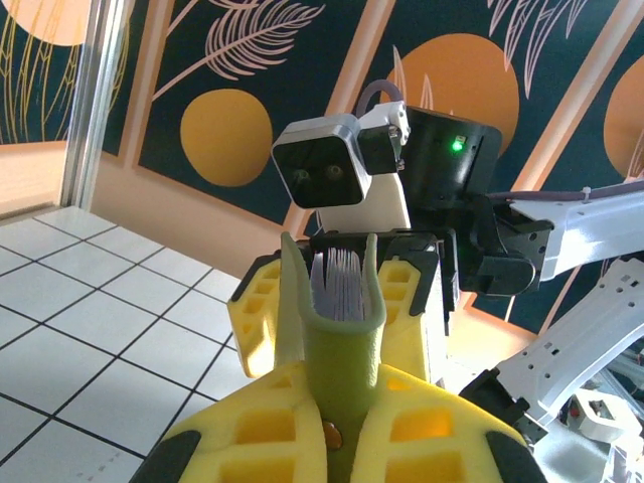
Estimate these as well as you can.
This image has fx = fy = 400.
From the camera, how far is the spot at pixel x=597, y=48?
Approximately 60.9 centimeters.
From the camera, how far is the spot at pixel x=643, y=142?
Approximately 63.7 centimeters.
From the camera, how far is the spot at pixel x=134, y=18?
Approximately 69.1 centimeters.
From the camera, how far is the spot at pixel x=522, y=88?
Approximately 63.8 centimeters.
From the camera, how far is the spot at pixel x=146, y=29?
Approximately 69.4 centimeters.
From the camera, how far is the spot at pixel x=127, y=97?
Approximately 73.5 centimeters.
